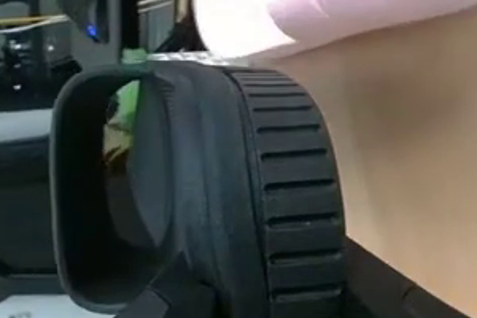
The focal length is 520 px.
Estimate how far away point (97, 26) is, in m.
1.168
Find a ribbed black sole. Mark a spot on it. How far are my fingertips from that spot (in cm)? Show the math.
Where the fingertips would meet: at (269, 245), depth ~ 10.9 cm
Ribbed black sole: at (296, 186), depth ~ 8.1 cm
Ahead = object depth - fingertip depth = 8.1 - 10.9 = -2.8 cm
Right of the fingertips ~ 0.2 cm
Down from the fingertips ~ -1.4 cm
Straight-line distance = sqrt(ahead**2 + right**2 + down**2) = sqrt((-2.8)**2 + 0.2**2 + (-1.4)**2) = 3.1 cm
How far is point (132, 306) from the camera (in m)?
0.069
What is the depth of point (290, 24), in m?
0.200
